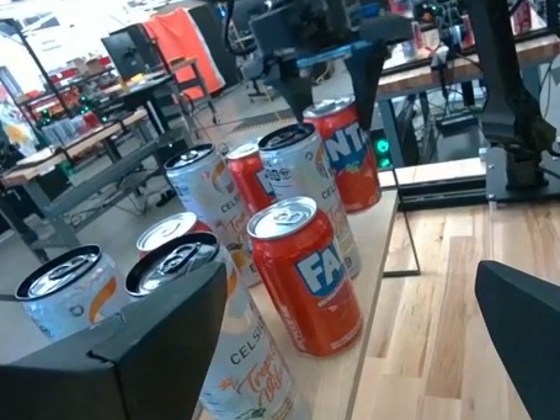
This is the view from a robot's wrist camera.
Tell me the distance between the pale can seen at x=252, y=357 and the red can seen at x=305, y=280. I get 7 cm.
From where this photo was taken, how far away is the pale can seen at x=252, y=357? It's 23 cm away.
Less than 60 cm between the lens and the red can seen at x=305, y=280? yes
